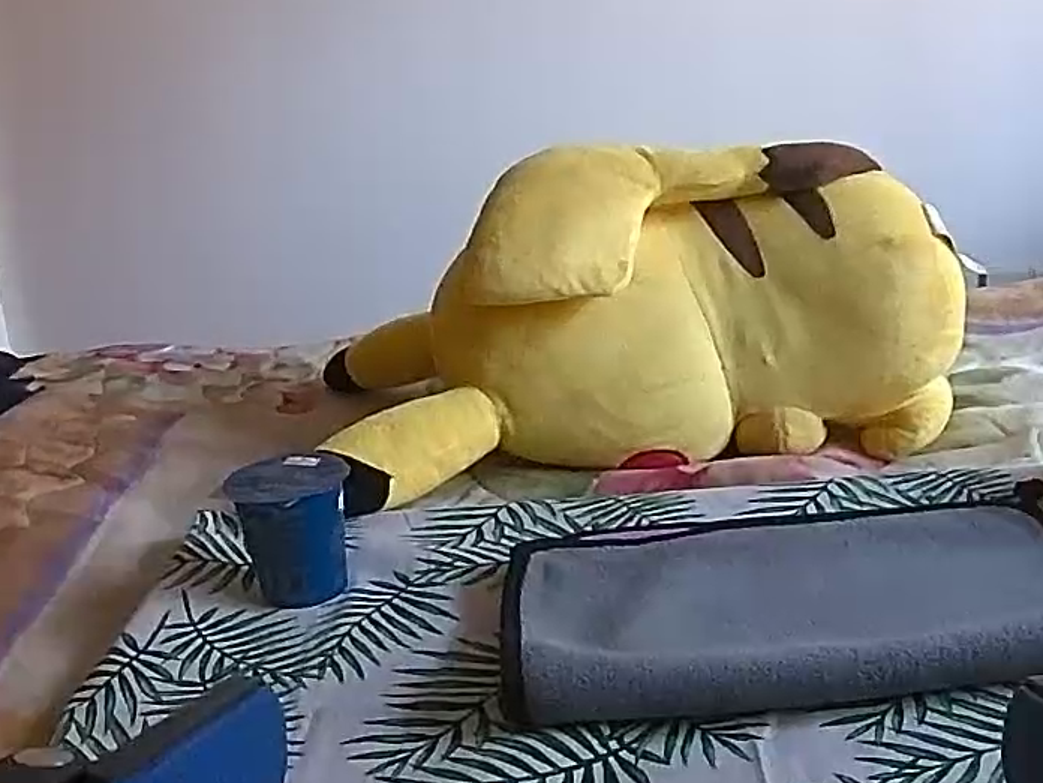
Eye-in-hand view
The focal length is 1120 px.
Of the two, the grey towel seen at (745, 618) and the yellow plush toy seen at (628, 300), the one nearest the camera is the grey towel.
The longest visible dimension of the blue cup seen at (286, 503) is eight centimetres.
